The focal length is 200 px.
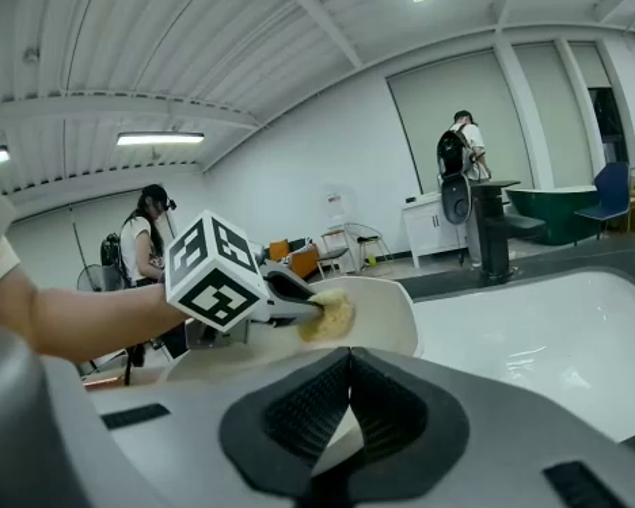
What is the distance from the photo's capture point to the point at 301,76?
240.5 centimetres

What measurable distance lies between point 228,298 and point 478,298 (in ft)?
1.272

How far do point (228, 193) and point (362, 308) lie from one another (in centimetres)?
453.8

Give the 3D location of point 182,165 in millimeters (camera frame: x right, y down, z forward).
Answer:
(-2994, -1874, 3974)

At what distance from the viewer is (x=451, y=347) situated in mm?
237

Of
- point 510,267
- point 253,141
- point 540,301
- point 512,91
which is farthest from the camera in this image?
point 253,141

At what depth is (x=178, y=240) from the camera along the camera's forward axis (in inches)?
7.23

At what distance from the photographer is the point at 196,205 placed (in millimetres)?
4228

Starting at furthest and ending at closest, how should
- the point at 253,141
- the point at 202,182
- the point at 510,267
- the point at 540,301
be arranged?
the point at 202,182
the point at 253,141
the point at 510,267
the point at 540,301

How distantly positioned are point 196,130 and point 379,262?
3.743 m

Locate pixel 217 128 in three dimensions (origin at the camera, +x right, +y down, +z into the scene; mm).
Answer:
(-1813, -2174, 3165)

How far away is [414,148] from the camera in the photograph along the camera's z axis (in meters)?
2.397

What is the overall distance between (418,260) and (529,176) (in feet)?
6.463

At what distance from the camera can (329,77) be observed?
240.6cm

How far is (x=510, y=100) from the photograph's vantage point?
5.032ft

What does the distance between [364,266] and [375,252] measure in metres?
0.270

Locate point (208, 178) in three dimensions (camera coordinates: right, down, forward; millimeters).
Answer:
(-2541, -1707, 4383)

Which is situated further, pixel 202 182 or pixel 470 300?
pixel 202 182

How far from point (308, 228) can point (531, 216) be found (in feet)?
10.387

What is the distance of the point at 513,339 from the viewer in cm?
18.9

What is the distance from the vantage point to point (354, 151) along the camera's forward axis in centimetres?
275.0

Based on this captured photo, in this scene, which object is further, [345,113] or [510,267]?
[345,113]

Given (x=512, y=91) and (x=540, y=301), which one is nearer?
(x=540, y=301)
